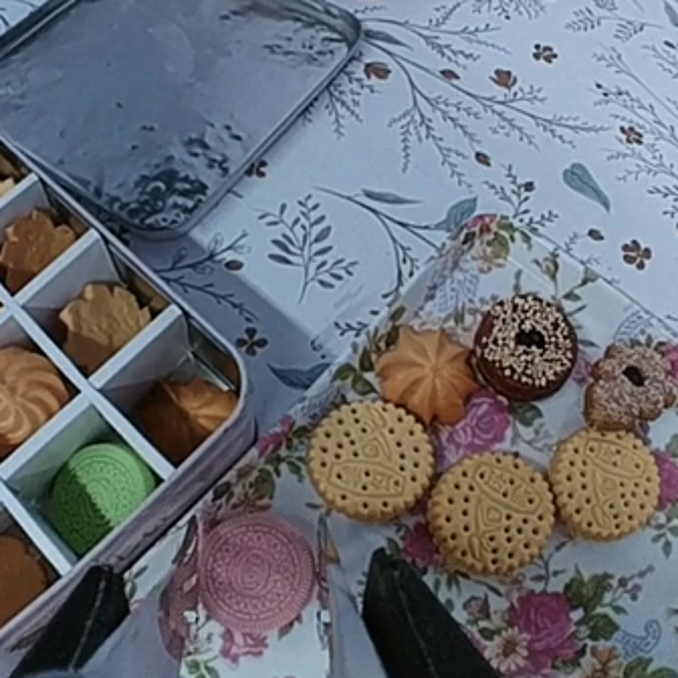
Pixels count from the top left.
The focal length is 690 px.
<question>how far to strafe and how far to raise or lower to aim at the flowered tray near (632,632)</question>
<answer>right: 151 mm; down: 137 mm</answer>
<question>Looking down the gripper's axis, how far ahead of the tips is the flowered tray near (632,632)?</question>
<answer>59 mm</answer>
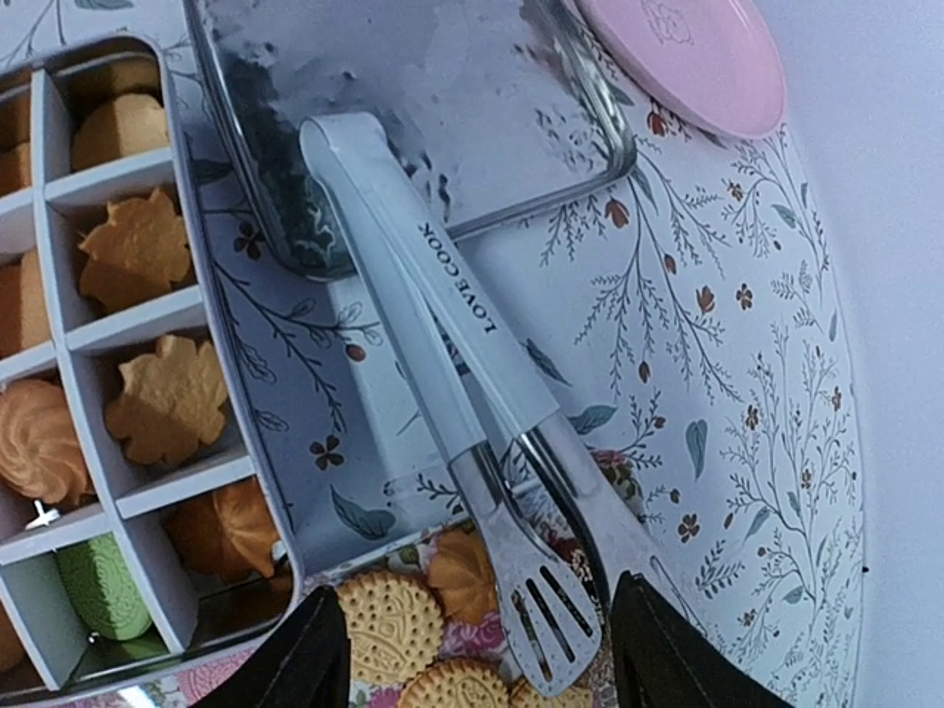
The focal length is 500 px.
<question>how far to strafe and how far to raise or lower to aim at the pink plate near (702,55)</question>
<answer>right: 158 mm; up: 152 mm</answer>
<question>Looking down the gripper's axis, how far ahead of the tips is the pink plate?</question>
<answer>277 mm</answer>
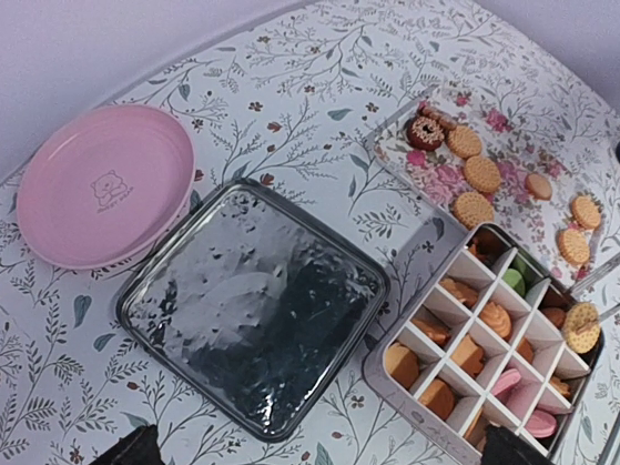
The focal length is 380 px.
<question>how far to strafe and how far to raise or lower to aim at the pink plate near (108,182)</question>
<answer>left: 221 mm; up: 13 mm</answer>
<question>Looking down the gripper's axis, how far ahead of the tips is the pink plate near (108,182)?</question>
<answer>282 mm</answer>
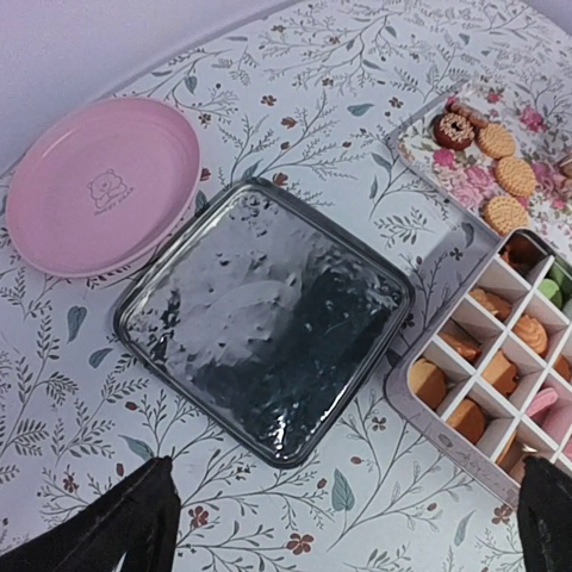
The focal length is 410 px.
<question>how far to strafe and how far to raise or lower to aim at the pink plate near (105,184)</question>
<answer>left: 227 mm; up: 28 mm</answer>
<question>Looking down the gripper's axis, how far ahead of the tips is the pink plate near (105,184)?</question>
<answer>272 mm</answer>
